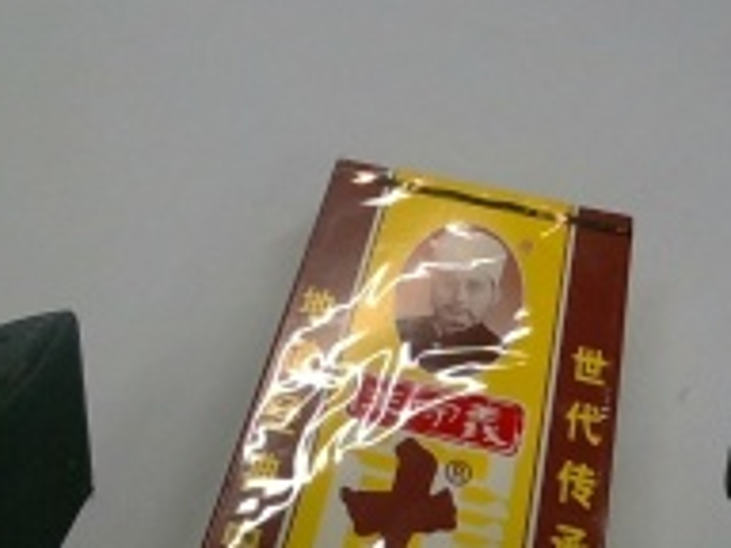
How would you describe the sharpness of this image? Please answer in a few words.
Somewhat blurry and low in resolution.
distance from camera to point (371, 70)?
About 212 mm from the camera.
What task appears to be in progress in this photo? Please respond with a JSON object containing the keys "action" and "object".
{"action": "approaching, possibly to pick up", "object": "brown-and-yellow box with Chinese characters"}
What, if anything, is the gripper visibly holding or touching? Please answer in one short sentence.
The gripper does not appear to be holding or touching anything.
